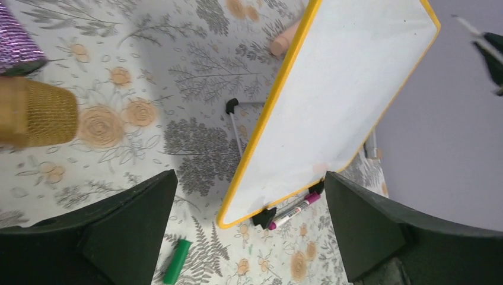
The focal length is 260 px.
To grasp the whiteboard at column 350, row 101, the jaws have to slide right.
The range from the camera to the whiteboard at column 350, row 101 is 0.307 m.
